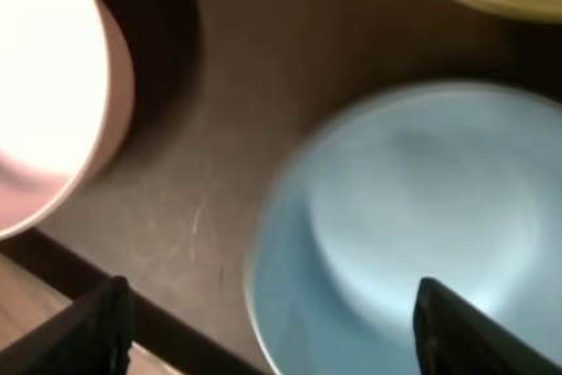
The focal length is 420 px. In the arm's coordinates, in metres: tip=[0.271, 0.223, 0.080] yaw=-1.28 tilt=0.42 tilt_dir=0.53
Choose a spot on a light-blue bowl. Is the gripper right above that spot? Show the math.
Light-blue bowl: pixel (467, 228)
Where the gripper would land: (284, 254)
Offset right in the image ≈ 0.066 m
Offset up in the image ≈ 0.010 m
Image right, in the arm's axes = (cos(yaw), sin(yaw)) = (cos(-1.28), sin(-1.28)) = (0.287, -0.958)
Image up, in the arm's axes = (-sin(yaw), cos(yaw)) = (0.958, 0.287)
Move = offset right * image right + offset up * image up = 0.066 * (0.287, -0.958) + 0.010 * (0.958, 0.287) = (0.029, -0.060) m
Target = tip + move = (0.271, 0.223) + (0.029, -0.060) = (0.300, 0.163) m
Distance to move = sqrt(0.029^2 + (-0.060)^2) = 0.067 m
Lined up (within 0.02 m)? 0.067 >= 0.02, so no
